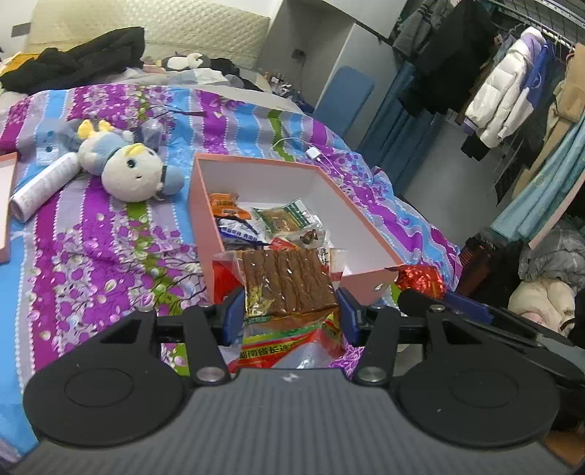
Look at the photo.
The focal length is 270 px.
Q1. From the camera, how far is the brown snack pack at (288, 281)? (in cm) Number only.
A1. 15.2

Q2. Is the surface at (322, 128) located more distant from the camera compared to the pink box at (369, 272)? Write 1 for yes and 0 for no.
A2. 1

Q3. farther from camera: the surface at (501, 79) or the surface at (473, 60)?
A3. surface at (473, 60)

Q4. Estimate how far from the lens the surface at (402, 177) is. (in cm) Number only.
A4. 240.5

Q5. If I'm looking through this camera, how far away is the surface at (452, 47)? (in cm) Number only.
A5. 101.3

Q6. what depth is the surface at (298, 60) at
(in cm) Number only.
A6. 205.4

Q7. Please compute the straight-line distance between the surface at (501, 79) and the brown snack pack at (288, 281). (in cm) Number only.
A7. 135.4

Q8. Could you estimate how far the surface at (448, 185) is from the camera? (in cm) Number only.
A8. 209.8

